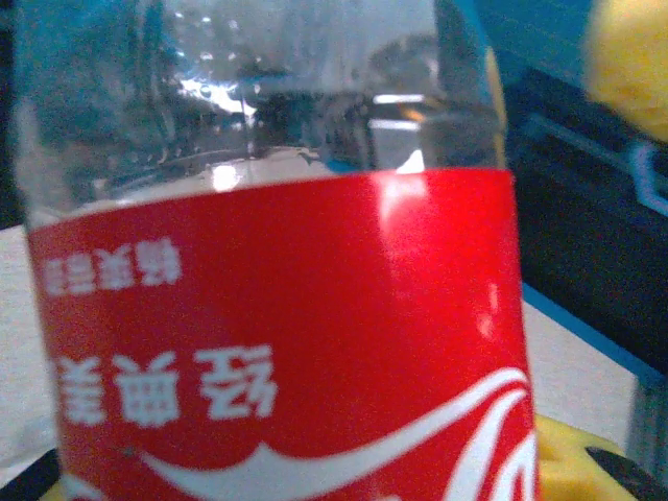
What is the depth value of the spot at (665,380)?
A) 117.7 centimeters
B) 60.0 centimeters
B)

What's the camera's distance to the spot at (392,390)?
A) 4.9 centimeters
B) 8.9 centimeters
A)

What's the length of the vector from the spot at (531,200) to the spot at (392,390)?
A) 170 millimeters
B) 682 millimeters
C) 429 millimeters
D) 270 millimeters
B)

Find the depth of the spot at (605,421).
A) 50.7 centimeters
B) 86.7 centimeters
A)

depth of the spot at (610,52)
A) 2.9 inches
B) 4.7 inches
B)

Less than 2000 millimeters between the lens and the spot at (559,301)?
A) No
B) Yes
B)

